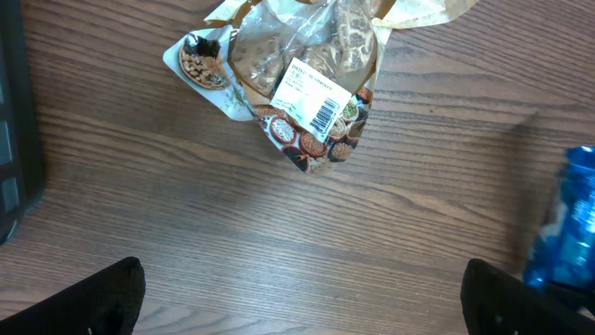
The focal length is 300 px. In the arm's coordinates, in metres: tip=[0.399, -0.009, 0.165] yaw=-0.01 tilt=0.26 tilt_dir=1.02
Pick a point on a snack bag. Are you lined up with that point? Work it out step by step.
Snack bag: at (280, 59)
Spot straight below the gripper: (271, 160)
Gap right in the picture ≈ 0.004 m
Gap up in the picture ≈ 0.078 m
Picture right, in the arm's axes = (cos(yaw), sin(yaw)) = (cos(-0.01), sin(-0.01)) = (1.000, -0.010)
Picture up, in the arm's axes = (-sin(yaw), cos(yaw)) = (0.010, 1.000)
Move = gap right × picture right + gap up × picture up = 0.004 × (1.000, -0.010) + 0.078 × (0.010, 1.000) = (0.005, 0.078) m
Target = tip + move = (0.399, -0.009) + (0.005, 0.078) = (0.404, 0.069) m
Length of the move = √(0.005² + 0.078²) = 0.078 m
Lined up (within 0.02 m)? 0.078 ≥ 0.02, so no
